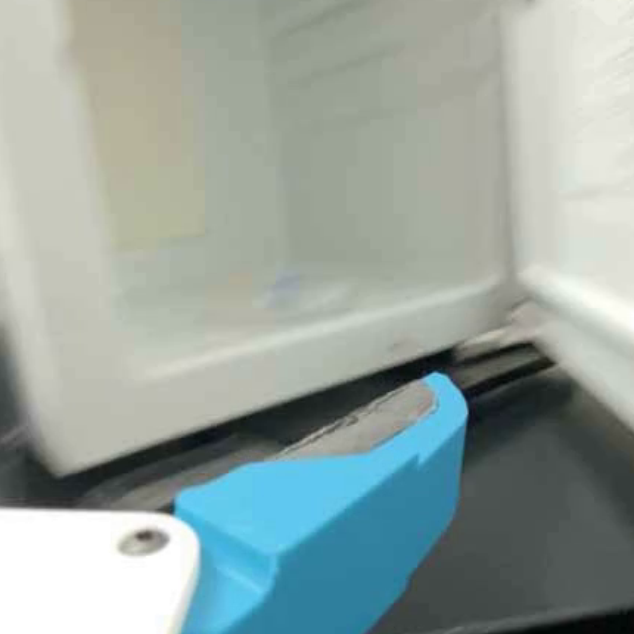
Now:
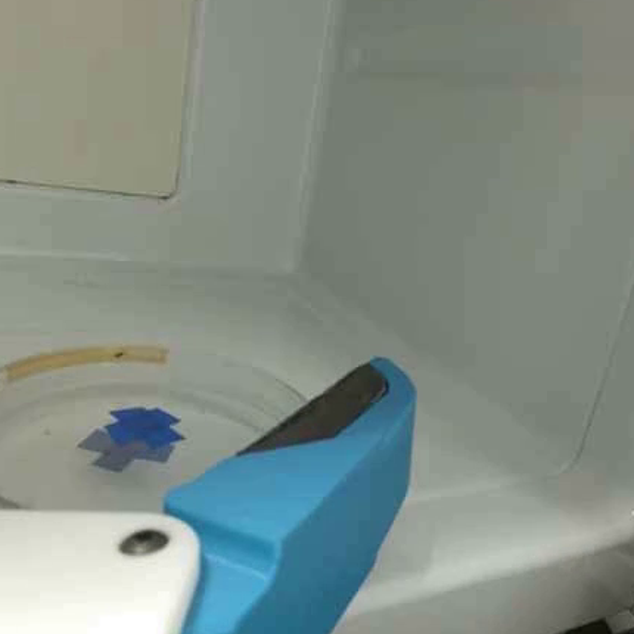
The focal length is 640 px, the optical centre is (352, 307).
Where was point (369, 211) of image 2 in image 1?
[327, 205]
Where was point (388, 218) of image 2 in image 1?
[340, 204]
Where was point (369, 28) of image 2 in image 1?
[295, 104]
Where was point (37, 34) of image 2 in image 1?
[117, 155]
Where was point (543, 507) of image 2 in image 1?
[458, 287]
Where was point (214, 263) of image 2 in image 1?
[240, 267]
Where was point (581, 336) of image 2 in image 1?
[454, 216]
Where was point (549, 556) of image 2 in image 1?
[463, 296]
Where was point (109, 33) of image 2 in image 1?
[153, 144]
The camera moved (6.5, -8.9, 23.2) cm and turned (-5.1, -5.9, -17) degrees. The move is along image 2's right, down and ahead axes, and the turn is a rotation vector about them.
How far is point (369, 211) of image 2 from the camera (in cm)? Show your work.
Same point in image 1: (327, 205)
Lens distortion: small
Corrected for the turn = (327, 205) rotated by (5.1, 5.9, 17) degrees = (432, 153)
Parallax in x = 432 − 369 = 63 px
Pixels from centre = 432 − 352 = 80 px
Depth = (focal length × move right − pixels from centre × move ahead) ÷ parallax = (640 × 6.5 − 80 × 23.2) ÷ 63 = (4160 − 1856) ÷ 63 = 2304 ÷ 63 = 36.6 cm
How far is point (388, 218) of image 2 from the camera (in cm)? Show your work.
Same point in image 1: (340, 204)
Lens distortion: small
Corrected for the turn = (340, 204) rotated by (5.1, 5.9, 17) degrees = (446, 155)
Parallax in y = 155 − 218 = -63 px
Pixels from centre = 155 − 307 = -152 px
Depth = (focal length × move down − pixels from centre × move ahead) ÷ parallax = (640 × (-8.9) − (-152) × 23.2) ÷ (-63) = (-5696 − (-3526.4)) ÷ (-63) = -2169.6 ÷ (-63) = 34.4 cm
